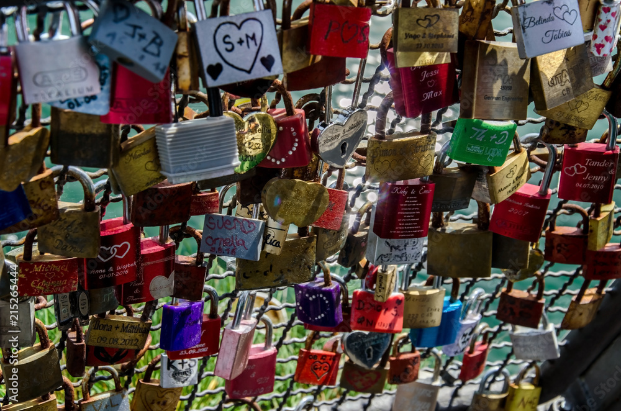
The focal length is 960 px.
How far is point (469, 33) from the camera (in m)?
0.605
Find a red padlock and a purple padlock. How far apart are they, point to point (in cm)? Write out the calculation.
Red padlock: at (525, 207), depth ≈ 68.9 cm
Purple padlock: at (319, 301), depth ≈ 68.8 cm
Gap across the image ≈ 16.2 cm
Depth gap = 68.9 - 68.8 = 0.1 cm
Straight-line distance = √(gap across the image² + depth gap²) = √(16.2² + 0.1²) = 16.2 cm
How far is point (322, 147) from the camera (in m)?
0.601
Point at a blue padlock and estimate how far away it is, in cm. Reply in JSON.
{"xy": [444, 325], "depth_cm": 76.3}
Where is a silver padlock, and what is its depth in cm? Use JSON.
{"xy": [535, 341], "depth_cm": 83.2}
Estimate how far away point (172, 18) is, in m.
0.533
